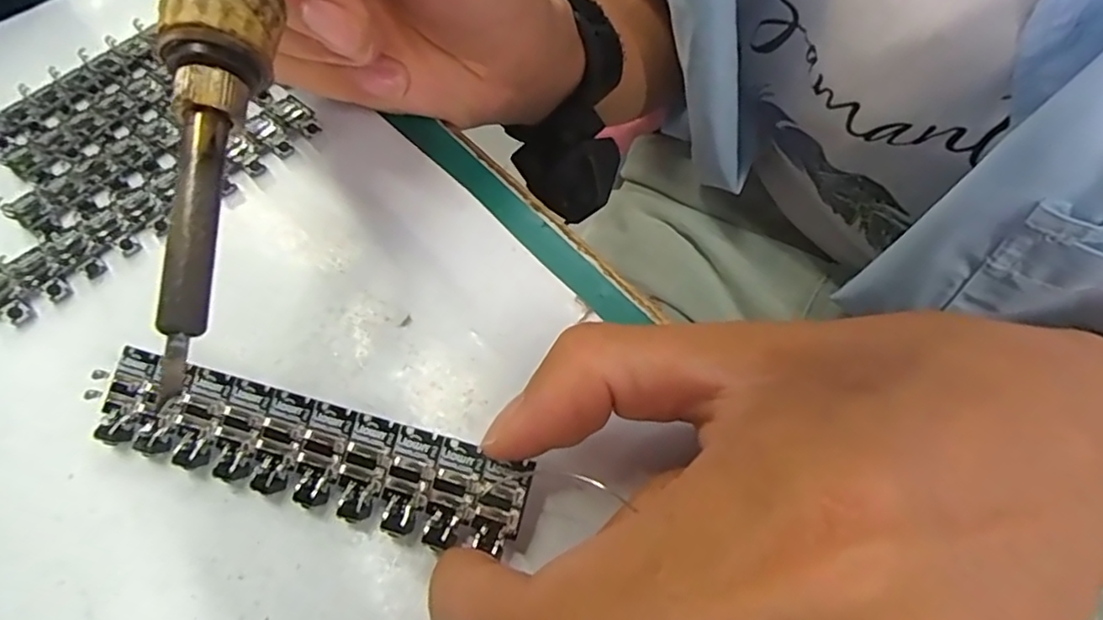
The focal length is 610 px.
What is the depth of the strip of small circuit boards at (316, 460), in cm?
14.6
